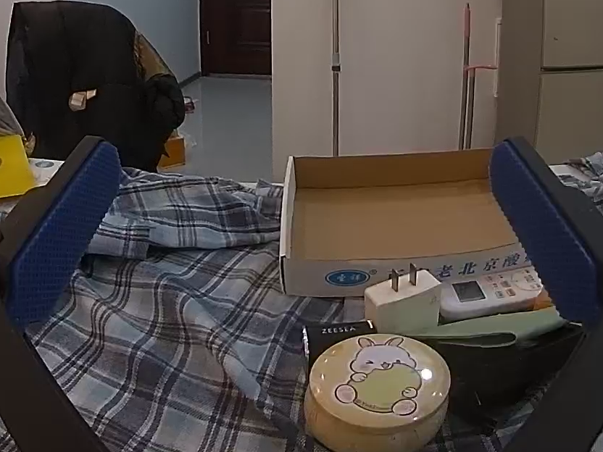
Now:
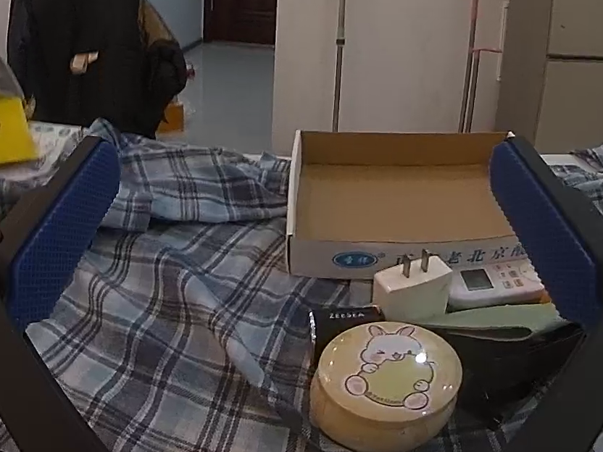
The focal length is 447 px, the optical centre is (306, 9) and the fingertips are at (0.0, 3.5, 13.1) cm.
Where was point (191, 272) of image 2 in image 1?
[189, 295]
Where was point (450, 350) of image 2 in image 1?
[439, 358]
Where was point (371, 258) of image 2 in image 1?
[363, 276]
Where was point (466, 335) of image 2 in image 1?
[456, 343]
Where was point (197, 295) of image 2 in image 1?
[195, 316]
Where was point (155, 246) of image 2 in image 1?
[154, 272]
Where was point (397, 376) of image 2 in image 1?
[386, 384]
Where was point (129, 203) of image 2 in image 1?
[128, 231]
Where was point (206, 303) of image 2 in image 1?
[203, 323]
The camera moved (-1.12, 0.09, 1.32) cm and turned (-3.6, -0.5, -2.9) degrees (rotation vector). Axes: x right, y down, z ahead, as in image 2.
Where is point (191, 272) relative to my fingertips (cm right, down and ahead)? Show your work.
Match in image 1: (189, 295)
Lens distortion: too large to triangulate
Depth: about 25.3 cm
Right of the camera: about -7.7 cm
Down from the camera: about 17.6 cm
From the fingertips = (right, down, depth) - fingertips = (-7.7, 17.6, 25.3) - (0.0, 3.5, 13.1) = (-7.7, 14.1, 12.2) cm
Between the fingers? no
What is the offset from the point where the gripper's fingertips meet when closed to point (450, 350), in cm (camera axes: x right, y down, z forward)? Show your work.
Match in image 1: (439, 358)
Lens distortion: too large to triangulate
Depth: about 16.0 cm
Right of the camera: about 6.9 cm
Down from the camera: about 16.5 cm
From the fingertips = (right, down, depth) - fingertips = (6.9, 16.5, 16.0) - (0.0, 3.5, 13.1) = (6.9, 13.0, 2.9) cm
Between the fingers? no
